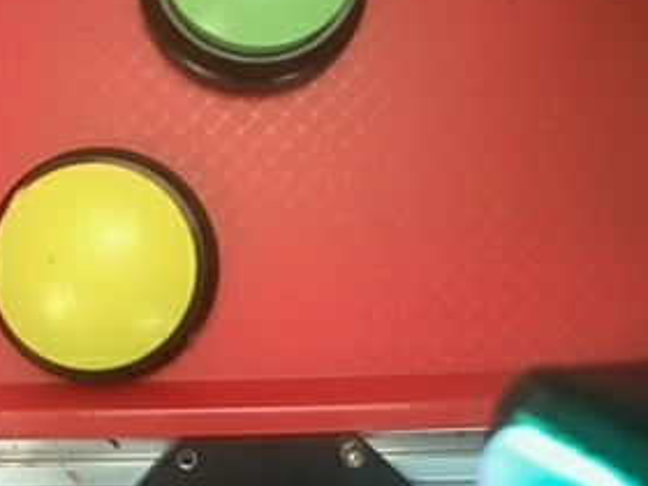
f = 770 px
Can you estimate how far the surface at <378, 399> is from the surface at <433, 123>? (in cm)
Approximately 11.1 cm.
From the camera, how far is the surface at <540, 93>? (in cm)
Approximately 32.3 cm.
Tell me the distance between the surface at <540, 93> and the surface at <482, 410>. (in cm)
Approximately 12.9 cm.
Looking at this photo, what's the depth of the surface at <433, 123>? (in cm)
Approximately 31.4 cm.
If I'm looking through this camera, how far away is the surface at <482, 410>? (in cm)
Approximately 29.9 cm.
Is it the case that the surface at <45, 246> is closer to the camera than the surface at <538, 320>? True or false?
True.
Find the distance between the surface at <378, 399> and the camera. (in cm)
Approximately 29.5 cm.
